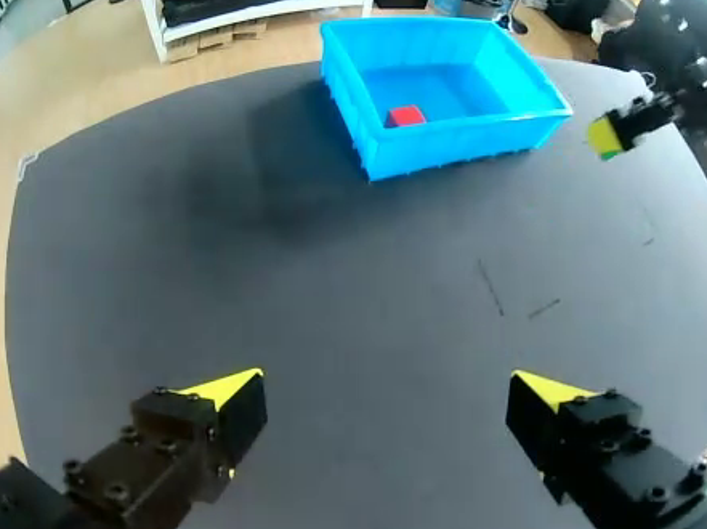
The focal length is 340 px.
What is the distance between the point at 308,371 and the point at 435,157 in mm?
211

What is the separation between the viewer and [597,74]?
1.438 ft

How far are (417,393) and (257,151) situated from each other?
0.254 meters

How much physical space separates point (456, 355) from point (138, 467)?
23.7cm

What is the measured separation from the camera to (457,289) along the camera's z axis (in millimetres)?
268

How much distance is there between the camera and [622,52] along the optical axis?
3.295 feet

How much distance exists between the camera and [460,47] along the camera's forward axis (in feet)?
1.117

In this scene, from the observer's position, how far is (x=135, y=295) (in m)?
0.243

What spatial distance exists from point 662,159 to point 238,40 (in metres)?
1.747

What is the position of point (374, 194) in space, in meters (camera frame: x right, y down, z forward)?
(0.018, -0.061, 0.292)

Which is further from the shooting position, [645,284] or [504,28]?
[504,28]

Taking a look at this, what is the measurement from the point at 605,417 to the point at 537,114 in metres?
0.290

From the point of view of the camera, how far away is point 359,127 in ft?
0.883

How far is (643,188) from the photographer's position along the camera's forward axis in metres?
0.346

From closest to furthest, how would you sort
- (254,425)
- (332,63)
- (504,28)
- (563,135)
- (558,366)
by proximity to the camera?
(254,425) → (558,366) → (332,63) → (563,135) → (504,28)

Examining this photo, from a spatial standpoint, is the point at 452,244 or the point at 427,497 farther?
the point at 452,244

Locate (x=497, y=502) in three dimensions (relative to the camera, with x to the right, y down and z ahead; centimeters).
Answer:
(11.2, 19.9, 20.8)

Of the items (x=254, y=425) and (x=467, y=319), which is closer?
(x=254, y=425)

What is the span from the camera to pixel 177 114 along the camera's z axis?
1.014 feet

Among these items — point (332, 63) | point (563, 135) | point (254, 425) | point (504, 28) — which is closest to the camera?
point (254, 425)

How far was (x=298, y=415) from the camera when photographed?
227 mm

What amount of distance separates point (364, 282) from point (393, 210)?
0.070 metres

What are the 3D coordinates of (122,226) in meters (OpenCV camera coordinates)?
(-0.218, -0.033, 0.262)
